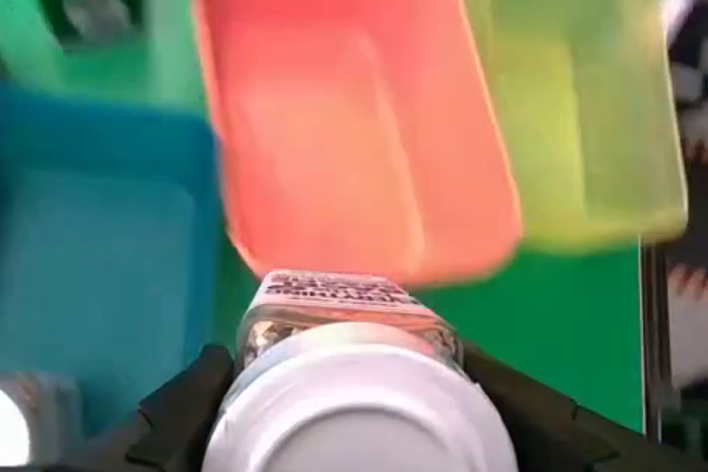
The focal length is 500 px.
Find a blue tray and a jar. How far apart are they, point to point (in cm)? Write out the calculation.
Blue tray: at (60, 275), depth ≈ 27.2 cm
Jar: at (358, 461), depth ≈ 6.5 cm
Difference across the image ≈ 13.7 cm
Depth difference = 27.2 - 6.5 = 20.7 cm
Total distance = √(difference across the image² + depth difference²) = √(13.7² + 20.7²) = 24.8 cm
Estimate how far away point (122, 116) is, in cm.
24.0
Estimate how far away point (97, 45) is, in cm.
31.0
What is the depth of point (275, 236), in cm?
30.1
